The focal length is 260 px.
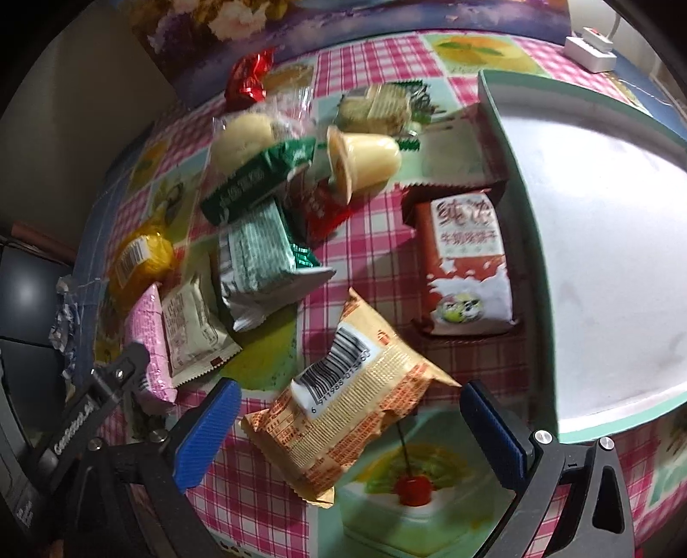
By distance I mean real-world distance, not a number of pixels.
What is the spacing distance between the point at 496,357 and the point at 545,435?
5.8cm

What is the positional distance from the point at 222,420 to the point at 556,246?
184 millimetres

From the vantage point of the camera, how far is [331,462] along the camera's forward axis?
0.095 m

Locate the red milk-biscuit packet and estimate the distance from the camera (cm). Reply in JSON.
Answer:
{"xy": [466, 262], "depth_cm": 10.6}

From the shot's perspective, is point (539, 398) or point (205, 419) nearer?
point (205, 419)

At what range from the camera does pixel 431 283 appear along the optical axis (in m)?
0.108

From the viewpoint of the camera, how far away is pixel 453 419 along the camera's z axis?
11.6 centimetres

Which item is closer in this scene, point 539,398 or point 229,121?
point 539,398

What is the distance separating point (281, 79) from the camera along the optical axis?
22.1 cm

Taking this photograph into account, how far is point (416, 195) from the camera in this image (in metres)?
0.117

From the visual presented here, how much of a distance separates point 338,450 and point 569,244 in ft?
0.526

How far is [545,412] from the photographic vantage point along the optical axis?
0.086 metres

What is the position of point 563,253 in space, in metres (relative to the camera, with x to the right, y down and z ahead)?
(0.120, -0.027, 0.109)

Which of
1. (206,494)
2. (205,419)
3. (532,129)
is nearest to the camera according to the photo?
(205,419)

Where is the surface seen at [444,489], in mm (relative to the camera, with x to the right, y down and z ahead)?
(51, 100, 108)

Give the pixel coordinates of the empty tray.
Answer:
(601, 257)

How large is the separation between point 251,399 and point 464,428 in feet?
0.416

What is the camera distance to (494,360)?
116mm

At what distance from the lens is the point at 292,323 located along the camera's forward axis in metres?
0.153
